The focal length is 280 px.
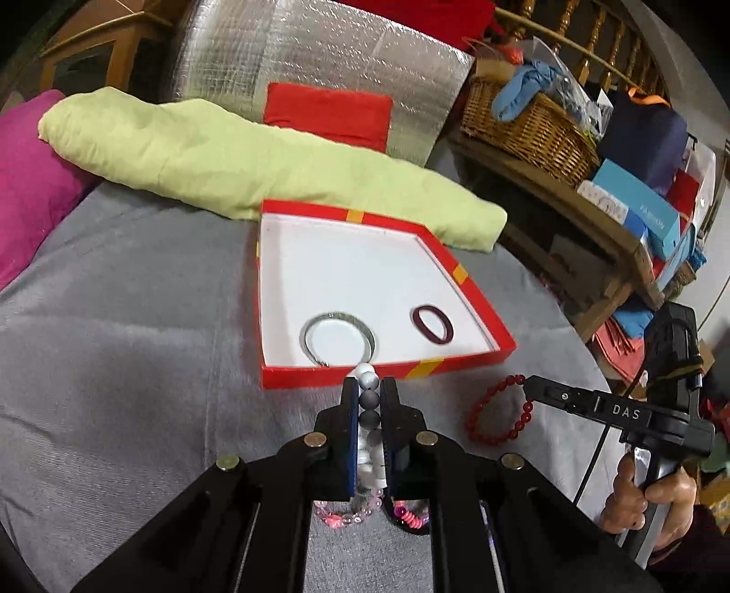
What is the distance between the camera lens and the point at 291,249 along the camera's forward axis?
12.68 inches

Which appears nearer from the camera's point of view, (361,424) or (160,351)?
(361,424)

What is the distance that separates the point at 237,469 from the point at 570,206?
2.419 ft

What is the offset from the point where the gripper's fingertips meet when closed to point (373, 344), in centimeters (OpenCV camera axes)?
(0.9, -0.7, 12.0)

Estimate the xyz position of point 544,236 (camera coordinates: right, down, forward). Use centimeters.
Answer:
(64.6, -27.4, 83.0)

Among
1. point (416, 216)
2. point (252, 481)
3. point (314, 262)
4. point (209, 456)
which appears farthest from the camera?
point (416, 216)

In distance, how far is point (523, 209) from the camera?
0.899m

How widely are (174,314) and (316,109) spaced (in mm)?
786

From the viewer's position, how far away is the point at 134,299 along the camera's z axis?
0.644 feet

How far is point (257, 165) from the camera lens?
1.057 ft

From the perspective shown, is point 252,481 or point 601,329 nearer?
point 252,481

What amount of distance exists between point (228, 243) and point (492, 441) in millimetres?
356

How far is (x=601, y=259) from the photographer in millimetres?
631

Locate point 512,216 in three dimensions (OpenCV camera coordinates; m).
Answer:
(0.580, -0.380, 0.942)

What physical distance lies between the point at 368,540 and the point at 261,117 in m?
1.016

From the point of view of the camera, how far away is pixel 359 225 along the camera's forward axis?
0.412 metres

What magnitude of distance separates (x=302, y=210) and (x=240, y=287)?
16.6cm

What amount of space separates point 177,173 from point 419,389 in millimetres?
378

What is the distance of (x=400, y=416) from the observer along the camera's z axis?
0.094 m

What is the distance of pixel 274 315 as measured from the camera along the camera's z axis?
9.57 inches

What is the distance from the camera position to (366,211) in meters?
0.422

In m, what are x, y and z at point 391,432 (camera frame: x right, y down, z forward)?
(0.009, 0.039, 0.085)

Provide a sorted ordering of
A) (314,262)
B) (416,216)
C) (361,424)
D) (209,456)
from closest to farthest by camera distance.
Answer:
(361,424), (209,456), (314,262), (416,216)

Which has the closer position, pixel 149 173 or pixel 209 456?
pixel 209 456

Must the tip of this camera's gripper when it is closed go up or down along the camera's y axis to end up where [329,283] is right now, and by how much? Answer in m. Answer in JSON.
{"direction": "up", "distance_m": 0.066}

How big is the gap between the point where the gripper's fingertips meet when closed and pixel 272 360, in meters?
0.107

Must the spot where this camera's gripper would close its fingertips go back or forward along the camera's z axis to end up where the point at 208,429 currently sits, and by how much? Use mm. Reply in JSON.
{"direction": "forward", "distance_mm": 23}
